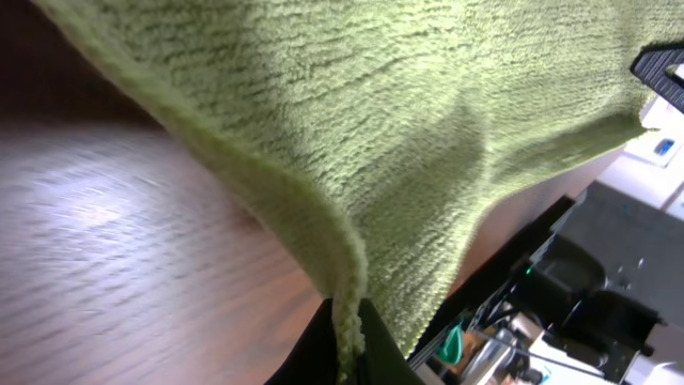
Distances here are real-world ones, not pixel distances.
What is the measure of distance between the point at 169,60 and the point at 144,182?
3.3cm

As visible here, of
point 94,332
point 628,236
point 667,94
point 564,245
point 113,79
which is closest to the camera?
point 113,79

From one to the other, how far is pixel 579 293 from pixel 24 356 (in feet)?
1.648

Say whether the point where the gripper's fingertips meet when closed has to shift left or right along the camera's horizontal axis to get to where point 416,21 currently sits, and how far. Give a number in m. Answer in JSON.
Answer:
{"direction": "right", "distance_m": 0.027}

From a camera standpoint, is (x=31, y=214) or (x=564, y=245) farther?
(x=564, y=245)

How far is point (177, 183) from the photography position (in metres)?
0.100

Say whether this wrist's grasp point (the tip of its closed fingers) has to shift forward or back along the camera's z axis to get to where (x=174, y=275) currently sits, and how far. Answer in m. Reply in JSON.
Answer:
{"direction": "forward", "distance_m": 0.021}

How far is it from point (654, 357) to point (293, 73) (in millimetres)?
445

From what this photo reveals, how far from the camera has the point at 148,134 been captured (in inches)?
3.41

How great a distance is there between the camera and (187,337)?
0.138m

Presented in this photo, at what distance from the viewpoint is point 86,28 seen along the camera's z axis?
0.222 ft

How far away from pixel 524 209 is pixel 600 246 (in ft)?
10.950

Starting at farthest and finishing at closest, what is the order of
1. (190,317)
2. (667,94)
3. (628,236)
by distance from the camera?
(628,236) → (667,94) → (190,317)

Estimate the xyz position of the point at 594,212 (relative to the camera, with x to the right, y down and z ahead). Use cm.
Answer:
(229.1, 17.5, 315.2)

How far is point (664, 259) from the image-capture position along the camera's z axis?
281.9 centimetres

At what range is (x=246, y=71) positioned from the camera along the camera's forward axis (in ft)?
0.306

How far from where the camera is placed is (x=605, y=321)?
1.224 ft

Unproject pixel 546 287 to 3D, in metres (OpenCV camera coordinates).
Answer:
(0.251, 0.117, 0.429)

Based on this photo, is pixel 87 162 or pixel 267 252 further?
pixel 267 252

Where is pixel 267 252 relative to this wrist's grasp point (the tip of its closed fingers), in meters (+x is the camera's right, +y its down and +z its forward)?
(-0.031, -0.009, 0.048)

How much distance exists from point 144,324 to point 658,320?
1.604 feet

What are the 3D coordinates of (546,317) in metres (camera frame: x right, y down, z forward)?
(0.244, 0.150, 0.417)

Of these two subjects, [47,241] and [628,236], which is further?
[628,236]

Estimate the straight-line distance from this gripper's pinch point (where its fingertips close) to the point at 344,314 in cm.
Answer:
1.8

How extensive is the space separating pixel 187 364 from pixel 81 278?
2.82 inches

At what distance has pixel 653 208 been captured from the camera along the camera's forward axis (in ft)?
9.790

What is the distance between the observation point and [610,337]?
1.175 feet
